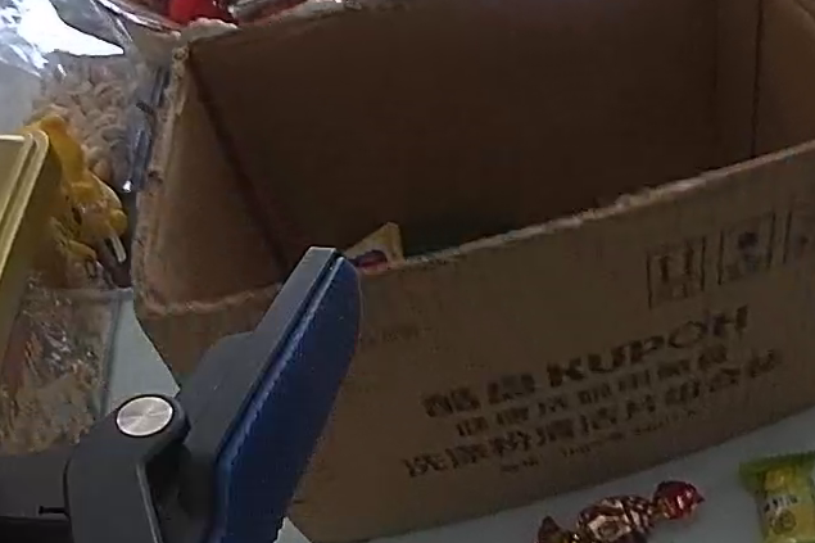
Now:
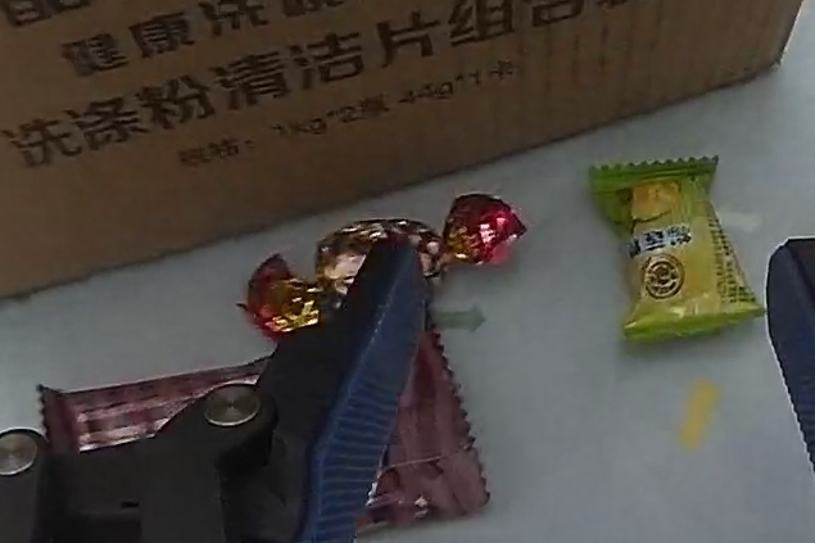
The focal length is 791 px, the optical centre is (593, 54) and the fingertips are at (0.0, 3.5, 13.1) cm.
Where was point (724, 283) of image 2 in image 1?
out of view
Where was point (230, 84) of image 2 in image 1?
[542, 434]
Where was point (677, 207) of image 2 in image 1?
[791, 482]
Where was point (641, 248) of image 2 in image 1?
[769, 507]
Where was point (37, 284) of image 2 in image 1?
[375, 534]
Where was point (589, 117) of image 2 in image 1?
[738, 429]
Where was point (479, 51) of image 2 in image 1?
[679, 407]
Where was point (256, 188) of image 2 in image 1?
[537, 481]
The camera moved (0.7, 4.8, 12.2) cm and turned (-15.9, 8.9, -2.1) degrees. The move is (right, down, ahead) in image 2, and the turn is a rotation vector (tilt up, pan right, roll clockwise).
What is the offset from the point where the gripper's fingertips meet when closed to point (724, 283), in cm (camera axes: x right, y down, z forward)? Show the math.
Match in image 1: out of view, so can't triangulate
Estimated depth ≈ 15.7 cm
Right of the camera ≈ 2.7 cm
Down from the camera ≈ 4.7 cm
Offset = (right, down, depth) - fingertips = (2.7, 4.7, 15.7) - (0.0, 3.5, 13.1) = (2.7, 1.2, 2.6) cm
Between the fingers? no
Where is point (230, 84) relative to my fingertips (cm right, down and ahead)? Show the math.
Match in image 1: (542, 434)
Lens distortion: too large to triangulate
Estimated depth ≈ 13.1 cm
Right of the camera ≈ -6.5 cm
Down from the camera ≈ 0.5 cm
Offset = (right, down, depth) - fingertips = (-6.5, 0.5, 13.1) - (0.0, 3.5, 13.1) = (-6.5, -3.0, 0.0) cm
Between the fingers? no
